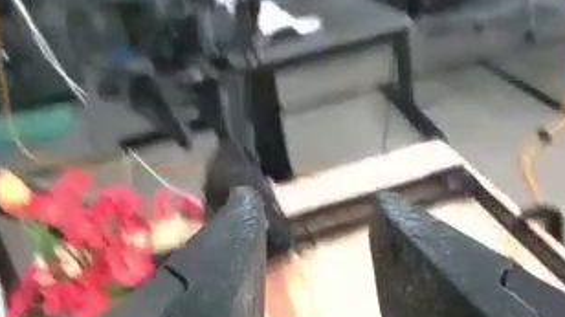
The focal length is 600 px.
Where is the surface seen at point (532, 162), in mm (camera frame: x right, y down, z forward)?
(1044, 12, 2505)

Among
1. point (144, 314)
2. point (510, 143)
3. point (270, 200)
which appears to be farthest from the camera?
point (510, 143)

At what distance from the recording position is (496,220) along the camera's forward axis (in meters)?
0.914

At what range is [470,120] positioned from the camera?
2.875 m

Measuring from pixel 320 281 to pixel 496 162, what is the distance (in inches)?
73.78

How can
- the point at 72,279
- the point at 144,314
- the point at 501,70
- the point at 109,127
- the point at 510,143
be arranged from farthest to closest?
the point at 501,70 > the point at 510,143 > the point at 109,127 > the point at 72,279 > the point at 144,314

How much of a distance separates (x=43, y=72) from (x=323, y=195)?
117.07 inches

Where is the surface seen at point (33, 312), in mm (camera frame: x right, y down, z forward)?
(-235, 144, 566)

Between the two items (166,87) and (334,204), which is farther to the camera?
(334,204)

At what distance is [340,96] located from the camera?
3288 mm

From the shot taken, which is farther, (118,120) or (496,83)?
(496,83)

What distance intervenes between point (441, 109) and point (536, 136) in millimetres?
511

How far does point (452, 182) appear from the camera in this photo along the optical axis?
3.269 feet

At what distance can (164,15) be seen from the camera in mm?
610

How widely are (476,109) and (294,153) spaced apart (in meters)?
0.945

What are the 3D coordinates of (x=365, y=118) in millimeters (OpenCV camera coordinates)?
(420, -208, 3009)

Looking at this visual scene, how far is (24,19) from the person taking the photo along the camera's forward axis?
3344 millimetres

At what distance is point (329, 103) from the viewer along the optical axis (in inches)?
126.84

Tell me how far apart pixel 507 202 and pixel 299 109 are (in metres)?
2.349

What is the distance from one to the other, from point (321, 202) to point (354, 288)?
0.189 m

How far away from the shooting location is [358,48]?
52.90 inches

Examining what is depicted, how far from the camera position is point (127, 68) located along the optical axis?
572 mm

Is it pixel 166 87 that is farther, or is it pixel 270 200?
pixel 270 200
